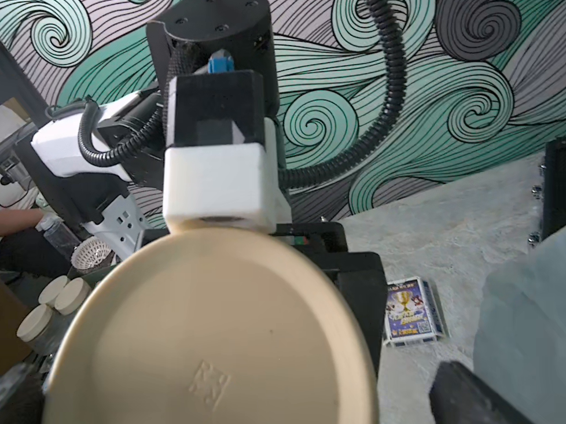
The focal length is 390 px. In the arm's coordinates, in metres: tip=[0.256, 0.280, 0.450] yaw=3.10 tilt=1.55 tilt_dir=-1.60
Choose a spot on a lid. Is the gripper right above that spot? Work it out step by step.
Lid: pixel (211, 408)
Going straight down, the gripper lands at: (233, 385)
Offset right in the image ≈ -0.005 m
Offset up in the image ≈ -0.006 m
Image right, in the arm's axes = (cos(yaw), sin(yaw)) = (cos(3.10), sin(3.10)) = (-0.999, 0.042)
Image up, in the arm's axes = (-sin(yaw), cos(yaw)) = (-0.042, -0.999)
Move = offset right × image right + offset up × image up = -0.005 × (-0.999, 0.042) + (-0.006) × (-0.042, -0.999) = (0.005, 0.006) m
Goal = tip + move = (0.256, 0.280) + (0.005, 0.006) = (0.261, 0.286) m
Distance to move = √(0.005² + 0.006²) = 0.008 m
Lined up (within 0.02 m)? 0.008 < 0.02, so yes
